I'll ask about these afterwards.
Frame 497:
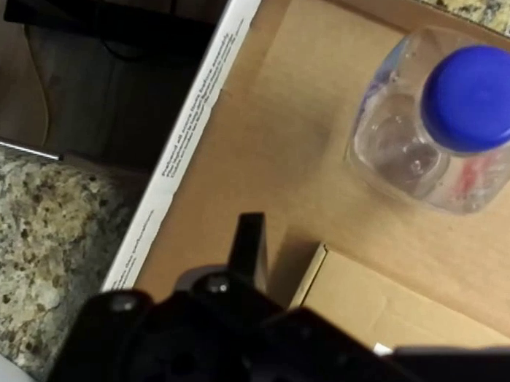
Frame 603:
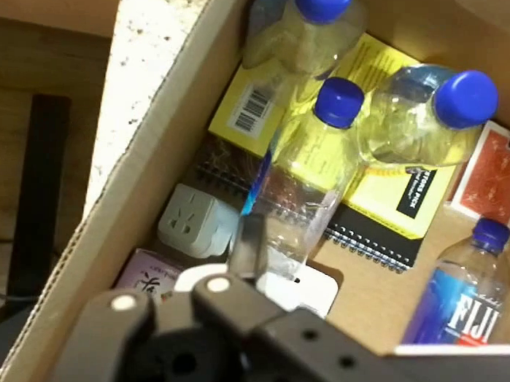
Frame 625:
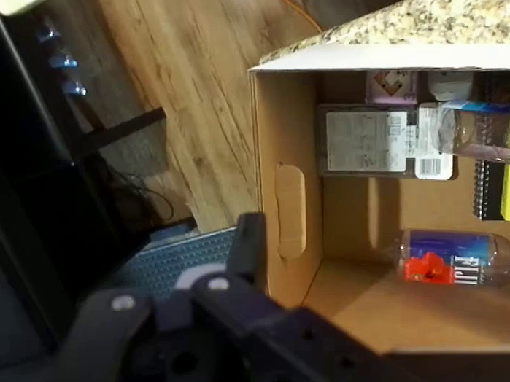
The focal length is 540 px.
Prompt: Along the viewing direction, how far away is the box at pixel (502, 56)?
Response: around 42.1 cm

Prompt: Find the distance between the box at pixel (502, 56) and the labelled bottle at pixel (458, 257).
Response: around 31.0 cm

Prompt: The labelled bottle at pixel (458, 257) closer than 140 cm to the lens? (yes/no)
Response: yes

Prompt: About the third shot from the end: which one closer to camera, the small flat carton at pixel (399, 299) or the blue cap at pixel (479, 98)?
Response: the blue cap

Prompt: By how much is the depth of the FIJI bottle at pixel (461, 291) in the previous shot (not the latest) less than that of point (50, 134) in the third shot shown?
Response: 86.6 cm

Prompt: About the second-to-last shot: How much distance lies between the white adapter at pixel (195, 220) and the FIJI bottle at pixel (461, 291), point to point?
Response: around 23.1 cm

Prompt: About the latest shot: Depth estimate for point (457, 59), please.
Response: around 41.9 cm

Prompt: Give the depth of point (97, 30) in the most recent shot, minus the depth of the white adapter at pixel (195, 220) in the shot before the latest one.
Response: 131.7 cm

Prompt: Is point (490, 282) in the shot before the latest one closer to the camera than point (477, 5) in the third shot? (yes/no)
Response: yes

